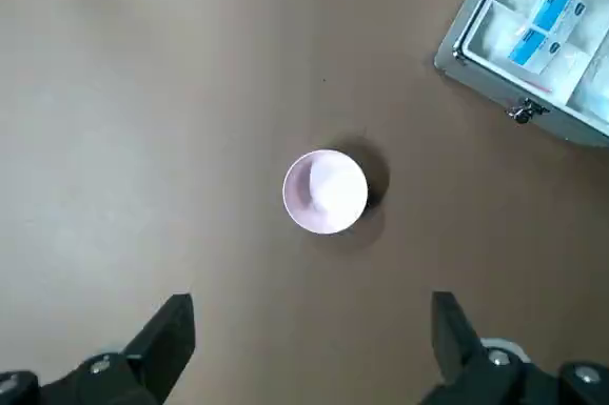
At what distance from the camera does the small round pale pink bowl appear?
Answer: 0.602 meters
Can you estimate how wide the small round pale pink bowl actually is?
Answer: 0.121 meters
